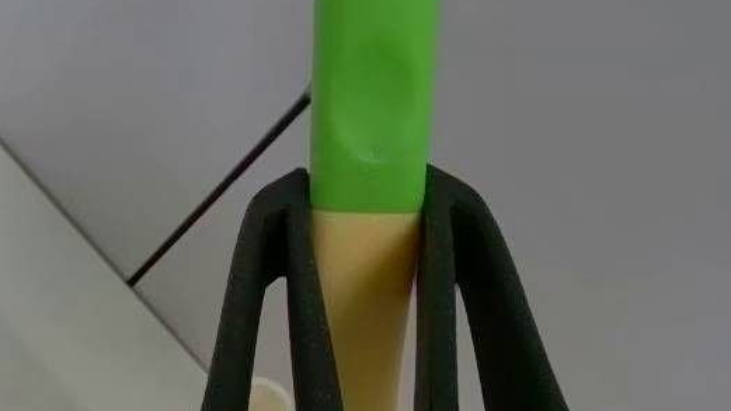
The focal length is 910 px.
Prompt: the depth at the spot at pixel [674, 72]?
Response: 25.5 cm.

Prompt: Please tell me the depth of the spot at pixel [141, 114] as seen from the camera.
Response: 34.6 cm.

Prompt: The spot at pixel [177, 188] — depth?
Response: 35.8 cm.

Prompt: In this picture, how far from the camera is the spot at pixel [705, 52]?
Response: 25.0 cm.

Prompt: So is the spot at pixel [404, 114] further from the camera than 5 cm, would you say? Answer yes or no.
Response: Yes.

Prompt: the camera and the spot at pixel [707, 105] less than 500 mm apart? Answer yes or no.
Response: Yes.

